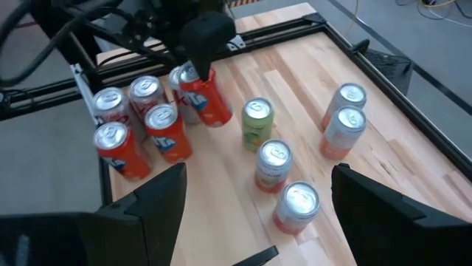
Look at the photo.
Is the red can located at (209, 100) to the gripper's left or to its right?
Left

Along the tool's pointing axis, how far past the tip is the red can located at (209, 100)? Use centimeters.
31.0 cm

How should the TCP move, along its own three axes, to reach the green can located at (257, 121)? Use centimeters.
Right: 2.4 cm, then down: 8.7 cm, then forward: 35.3 cm

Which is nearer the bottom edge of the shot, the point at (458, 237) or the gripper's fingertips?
The point at (458, 237)

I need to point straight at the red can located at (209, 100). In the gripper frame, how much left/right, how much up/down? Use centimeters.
Left: 6.4 cm, then down: 3.4 cm

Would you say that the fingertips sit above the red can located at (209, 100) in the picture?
Nope

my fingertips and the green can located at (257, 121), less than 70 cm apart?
Yep

